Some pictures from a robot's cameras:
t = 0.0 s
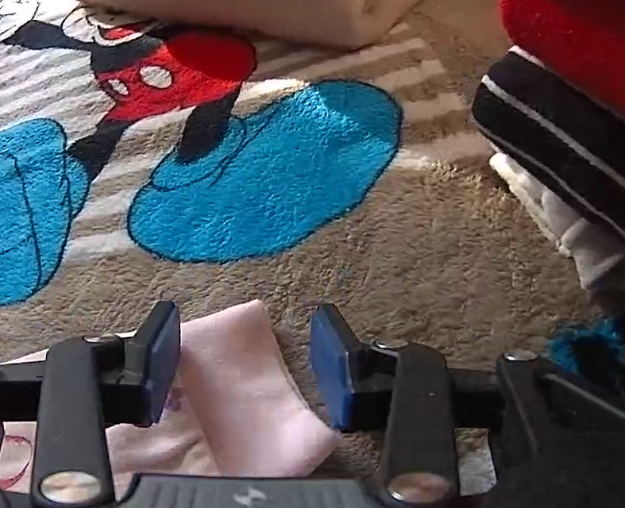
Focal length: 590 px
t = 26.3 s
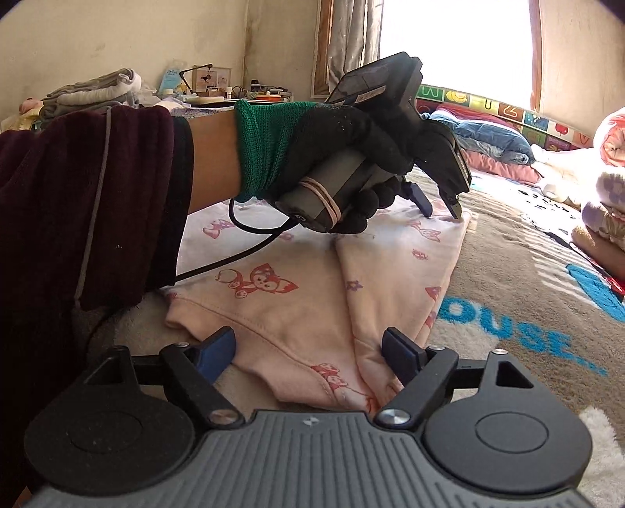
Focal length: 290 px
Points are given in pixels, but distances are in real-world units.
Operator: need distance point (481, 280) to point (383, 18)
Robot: Somewhere around 198.2 cm.
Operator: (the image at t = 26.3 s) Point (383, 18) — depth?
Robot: Roughly 133.5 cm from the viewpoint.
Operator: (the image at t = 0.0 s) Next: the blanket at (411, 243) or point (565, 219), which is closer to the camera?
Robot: point (565, 219)
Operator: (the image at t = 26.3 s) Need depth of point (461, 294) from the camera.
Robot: Its depth is about 19.3 cm.
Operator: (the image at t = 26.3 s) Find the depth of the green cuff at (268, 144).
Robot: I'd estimate 16.5 cm.
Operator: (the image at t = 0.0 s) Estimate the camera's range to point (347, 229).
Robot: Somewhere near 18.3 cm.
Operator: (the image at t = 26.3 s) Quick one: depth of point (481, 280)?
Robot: About 21.3 cm.
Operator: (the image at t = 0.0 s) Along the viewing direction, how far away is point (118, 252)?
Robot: Estimated at 19.6 cm.
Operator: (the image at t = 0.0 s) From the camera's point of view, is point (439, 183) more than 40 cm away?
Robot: no
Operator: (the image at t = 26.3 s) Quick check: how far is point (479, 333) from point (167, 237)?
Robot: Around 19.4 cm.
